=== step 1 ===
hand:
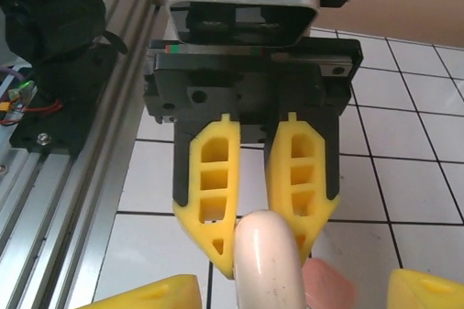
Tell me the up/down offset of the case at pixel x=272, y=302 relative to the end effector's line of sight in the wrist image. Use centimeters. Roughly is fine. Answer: down by 2
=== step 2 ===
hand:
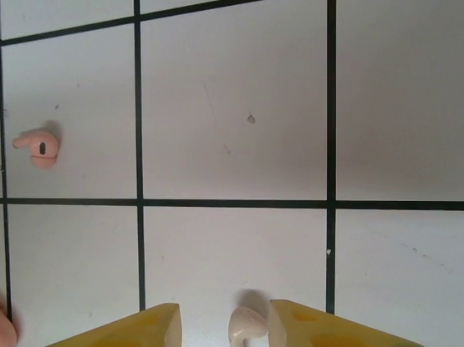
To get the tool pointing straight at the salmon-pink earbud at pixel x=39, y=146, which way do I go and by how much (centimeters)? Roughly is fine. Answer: left by 10 / up by 2
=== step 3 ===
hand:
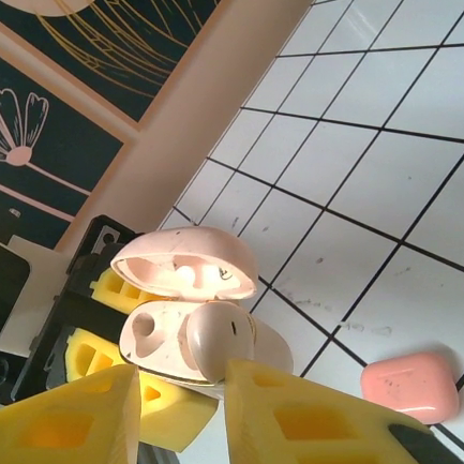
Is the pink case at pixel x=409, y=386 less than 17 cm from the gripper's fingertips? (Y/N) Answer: N
